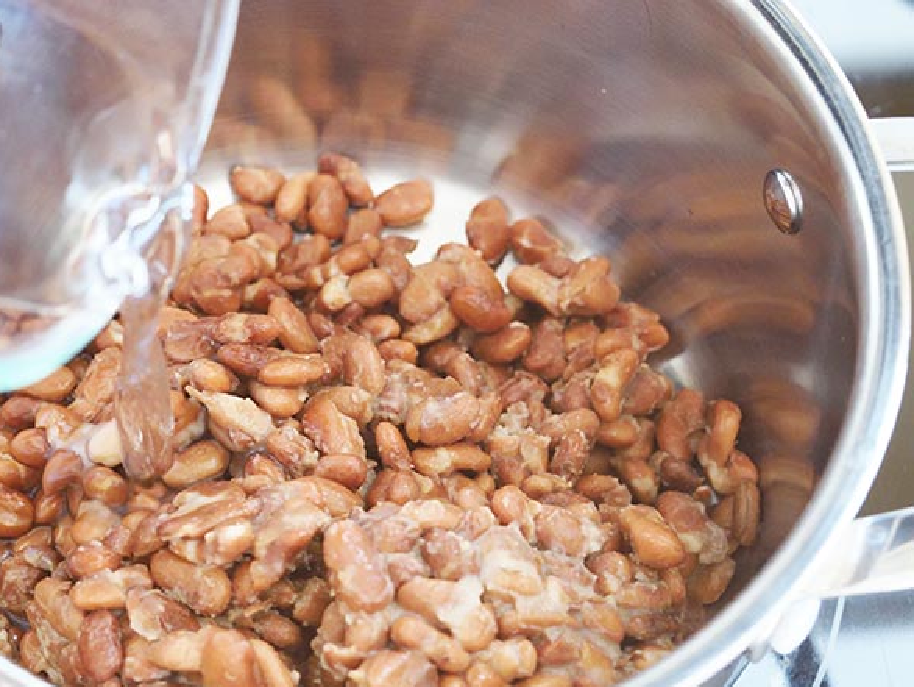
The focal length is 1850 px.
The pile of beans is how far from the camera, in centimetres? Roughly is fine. Looking through the camera, the pile of beans is about 35 centimeters away.
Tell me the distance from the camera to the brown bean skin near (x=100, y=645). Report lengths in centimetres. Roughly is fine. The distance from the camera to the brown bean skin near (x=100, y=645) is 33 centimeters.
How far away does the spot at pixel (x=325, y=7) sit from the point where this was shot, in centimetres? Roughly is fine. From where the picture was taken, the spot at pixel (x=325, y=7) is about 41 centimeters away.
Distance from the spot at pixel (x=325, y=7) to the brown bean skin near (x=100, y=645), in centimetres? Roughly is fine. Measured in 3D, the distance from the brown bean skin near (x=100, y=645) to the spot at pixel (x=325, y=7) is 16 centimeters.
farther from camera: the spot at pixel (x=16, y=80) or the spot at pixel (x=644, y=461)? Of the spot at pixel (x=16, y=80) and the spot at pixel (x=644, y=461), the one farther from the camera is the spot at pixel (x=644, y=461).
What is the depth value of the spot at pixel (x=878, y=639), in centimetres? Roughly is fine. The range from the camera to the spot at pixel (x=878, y=639) is 37 centimeters.
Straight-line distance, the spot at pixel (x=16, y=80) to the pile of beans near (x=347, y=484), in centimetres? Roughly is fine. The distance from the spot at pixel (x=16, y=80) to the pile of beans near (x=347, y=484) is 10 centimeters.
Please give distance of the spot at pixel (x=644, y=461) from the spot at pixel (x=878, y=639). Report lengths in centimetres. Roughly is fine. Going straight from the spot at pixel (x=644, y=461) to the spot at pixel (x=878, y=639) covers 6 centimeters.
